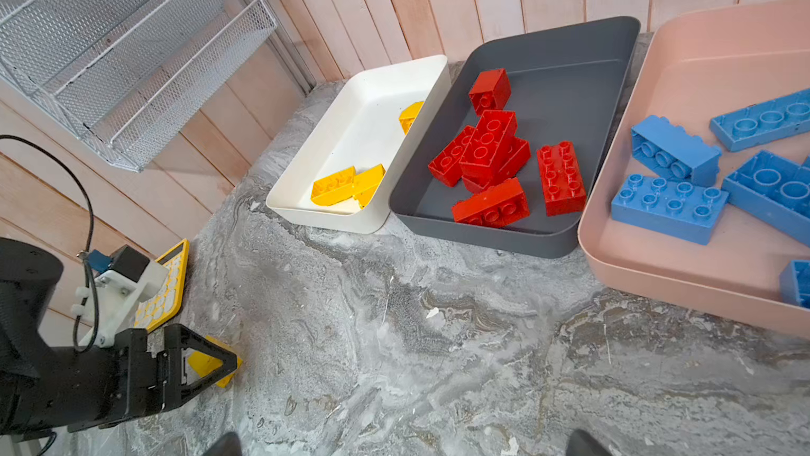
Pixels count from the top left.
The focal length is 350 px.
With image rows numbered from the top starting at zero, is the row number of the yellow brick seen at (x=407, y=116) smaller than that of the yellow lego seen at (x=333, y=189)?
yes
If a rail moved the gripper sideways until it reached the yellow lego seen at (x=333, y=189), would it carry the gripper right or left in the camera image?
left
